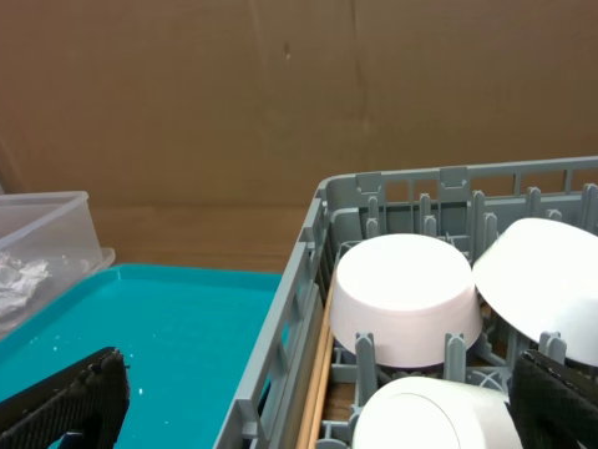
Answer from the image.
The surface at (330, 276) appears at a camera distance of 41.7 cm.
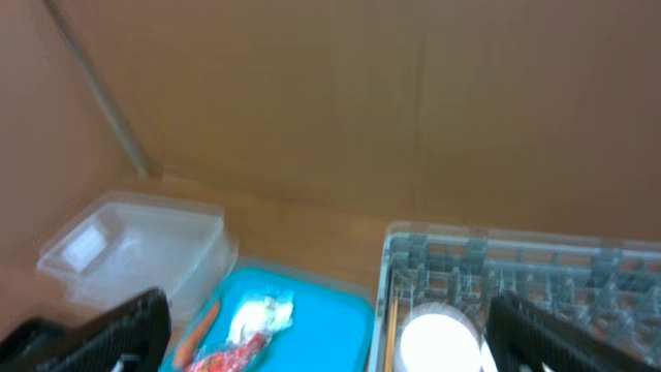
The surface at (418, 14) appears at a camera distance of 48.7 cm.
